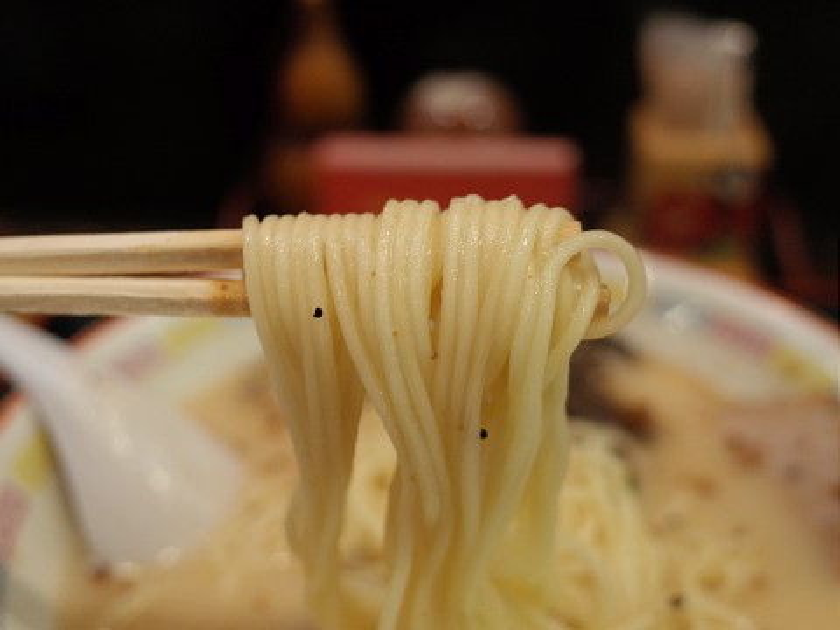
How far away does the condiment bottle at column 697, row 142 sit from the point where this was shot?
Approximately 63.3 centimetres.
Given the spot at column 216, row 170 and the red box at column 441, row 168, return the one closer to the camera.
The red box at column 441, row 168.
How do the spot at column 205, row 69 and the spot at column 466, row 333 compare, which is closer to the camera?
The spot at column 466, row 333.
